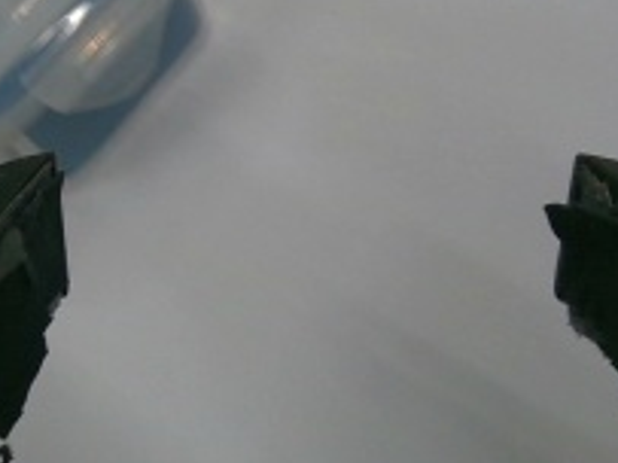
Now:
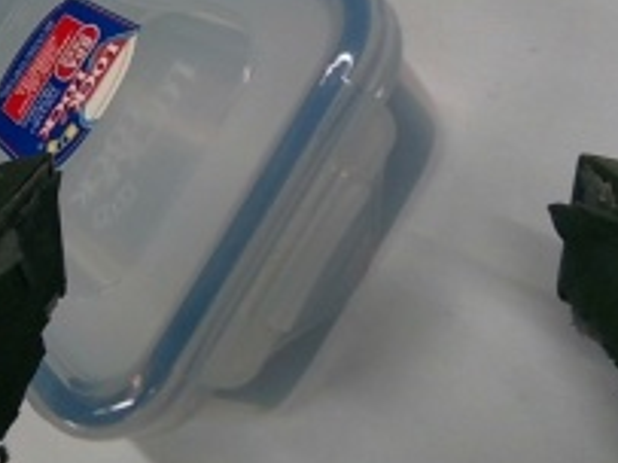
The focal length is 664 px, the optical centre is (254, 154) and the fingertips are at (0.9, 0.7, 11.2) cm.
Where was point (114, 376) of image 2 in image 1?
out of view
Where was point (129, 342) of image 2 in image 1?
out of view
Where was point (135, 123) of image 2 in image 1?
out of view
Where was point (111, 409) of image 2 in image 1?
out of view
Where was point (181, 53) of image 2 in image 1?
out of view
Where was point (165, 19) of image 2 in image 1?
out of view
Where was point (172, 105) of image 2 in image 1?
out of view
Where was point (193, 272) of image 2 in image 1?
[36, 37]
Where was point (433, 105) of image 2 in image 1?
[201, 1]
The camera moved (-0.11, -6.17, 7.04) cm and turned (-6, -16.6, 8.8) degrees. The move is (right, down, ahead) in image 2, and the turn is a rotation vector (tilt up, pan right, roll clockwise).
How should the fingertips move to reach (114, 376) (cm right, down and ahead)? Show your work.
Match in image 1: out of view, so can't triangulate
Depth by eye ≈ 10.4 cm
Right of the camera = (x − centre x) × depth / focal length = (114 − 254) × 10.4 / 664 = -2.2 cm
Down from the camera = (y − centre y) × depth / focal length = (376 − 154) × 10.4 / 664 = 3.5 cm
From the fingertips = (right, down, depth) − fingertips = (-2.2, 3.5, 10.4) − (0.9, 0.7, 11.2) = (-3.1, 2.8, -0.8) cm
Would the fingertips close on that exact spot? no
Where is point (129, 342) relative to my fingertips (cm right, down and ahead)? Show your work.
Match in image 1: out of view, so can't triangulate
Depth by eye ≈ 10.5 cm
Right of the camera = (x − centre x) × depth / focal length = (129 − 254) × 10.5 / 664 = -2.0 cm
Down from the camera = (y − centre y) × depth / focal length = (342 − 154) × 10.5 / 664 = 3.0 cm
From the fingertips = (right, down, depth) − fingertips = (-2.0, 3.0, 10.5) − (0.9, 0.7, 11.2) = (-2.9, 2.3, -0.7) cm
Would the fingertips close on that exact spot? no
